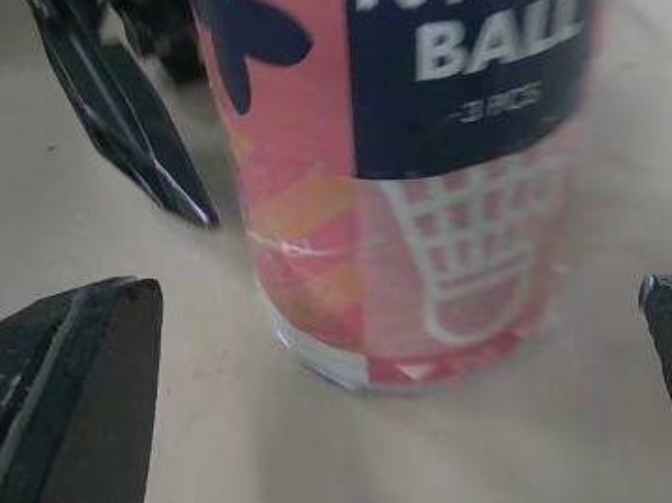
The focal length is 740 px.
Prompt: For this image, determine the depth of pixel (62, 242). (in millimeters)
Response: 172 mm.

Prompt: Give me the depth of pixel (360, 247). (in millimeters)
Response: 114 mm.

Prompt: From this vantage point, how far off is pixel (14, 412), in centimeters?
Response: 6.3 cm.

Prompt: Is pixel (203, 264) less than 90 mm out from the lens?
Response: No.

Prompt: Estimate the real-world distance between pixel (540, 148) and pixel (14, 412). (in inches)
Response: 3.2 in.

